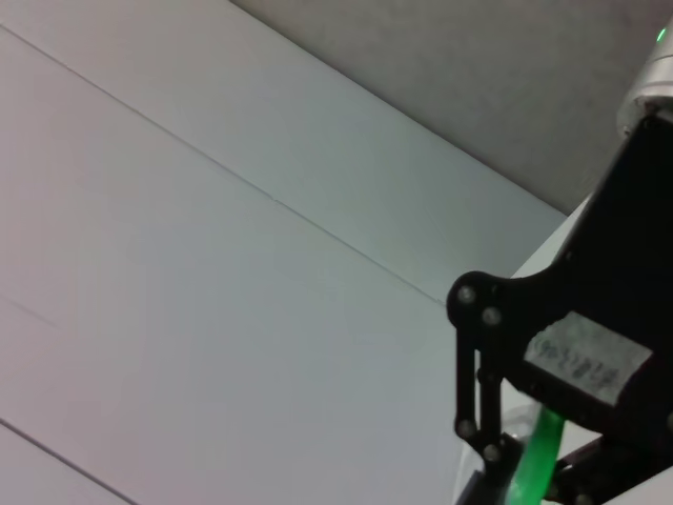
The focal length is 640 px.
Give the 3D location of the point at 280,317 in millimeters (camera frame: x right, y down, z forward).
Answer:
(-47, 59, 611)

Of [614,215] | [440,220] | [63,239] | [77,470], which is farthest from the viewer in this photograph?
[440,220]

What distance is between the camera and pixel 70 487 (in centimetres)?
43.5

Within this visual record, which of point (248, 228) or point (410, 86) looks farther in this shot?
point (410, 86)

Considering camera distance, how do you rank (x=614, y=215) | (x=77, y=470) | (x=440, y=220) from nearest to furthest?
(x=614, y=215) → (x=77, y=470) → (x=440, y=220)

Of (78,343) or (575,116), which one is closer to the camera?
(78,343)

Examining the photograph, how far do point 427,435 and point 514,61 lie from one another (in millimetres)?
557

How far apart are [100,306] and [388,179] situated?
437 mm

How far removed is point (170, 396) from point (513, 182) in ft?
2.196

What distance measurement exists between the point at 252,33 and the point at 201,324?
1.771ft

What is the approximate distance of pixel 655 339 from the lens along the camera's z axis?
18.5 cm

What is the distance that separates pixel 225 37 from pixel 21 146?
1.254ft

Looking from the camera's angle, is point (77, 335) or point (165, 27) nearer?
point (77, 335)

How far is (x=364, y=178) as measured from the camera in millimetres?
827

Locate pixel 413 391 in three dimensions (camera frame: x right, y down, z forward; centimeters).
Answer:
(8.2, 13.3, 62.2)

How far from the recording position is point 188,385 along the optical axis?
0.523 m

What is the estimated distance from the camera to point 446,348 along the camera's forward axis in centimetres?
68.1

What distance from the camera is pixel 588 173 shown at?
37.76 inches

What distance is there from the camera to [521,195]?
3.192 ft

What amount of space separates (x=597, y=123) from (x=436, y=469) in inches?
22.93

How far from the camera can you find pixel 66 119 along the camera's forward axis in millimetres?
663

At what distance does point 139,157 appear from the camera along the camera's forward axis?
67.2cm

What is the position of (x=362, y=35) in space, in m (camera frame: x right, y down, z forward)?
(0.048, -0.323, 0.944)
